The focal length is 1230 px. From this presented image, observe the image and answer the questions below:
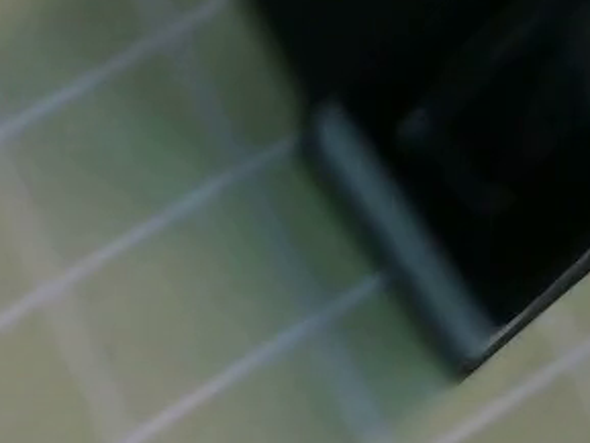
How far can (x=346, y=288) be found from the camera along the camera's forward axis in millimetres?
289

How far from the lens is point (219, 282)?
0.295 metres

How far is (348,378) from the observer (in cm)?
28.1

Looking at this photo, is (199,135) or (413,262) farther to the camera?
(199,135)

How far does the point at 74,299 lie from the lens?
0.973 feet

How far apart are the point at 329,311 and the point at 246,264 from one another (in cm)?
2.4

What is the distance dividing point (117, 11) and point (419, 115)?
0.104 metres

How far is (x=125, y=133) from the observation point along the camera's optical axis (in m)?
0.306

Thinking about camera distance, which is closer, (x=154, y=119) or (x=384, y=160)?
(x=384, y=160)

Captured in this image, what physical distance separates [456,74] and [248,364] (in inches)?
3.45

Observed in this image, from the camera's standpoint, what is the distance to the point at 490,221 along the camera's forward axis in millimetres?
241

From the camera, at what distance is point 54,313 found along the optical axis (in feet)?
0.971

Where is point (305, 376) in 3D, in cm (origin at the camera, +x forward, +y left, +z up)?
(28.4, -0.2, -3.6)

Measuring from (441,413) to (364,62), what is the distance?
7.9 centimetres

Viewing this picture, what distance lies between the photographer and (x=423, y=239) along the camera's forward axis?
0.242 m

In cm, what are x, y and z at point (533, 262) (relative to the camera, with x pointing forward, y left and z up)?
(23.8, -4.7, -0.8)

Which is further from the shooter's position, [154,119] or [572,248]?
[154,119]

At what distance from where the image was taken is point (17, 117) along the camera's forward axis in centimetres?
31.0

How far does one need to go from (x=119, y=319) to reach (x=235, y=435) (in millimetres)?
39

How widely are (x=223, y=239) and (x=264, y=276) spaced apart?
1.4 cm

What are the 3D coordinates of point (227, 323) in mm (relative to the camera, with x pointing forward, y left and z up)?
(292, 16, -24)
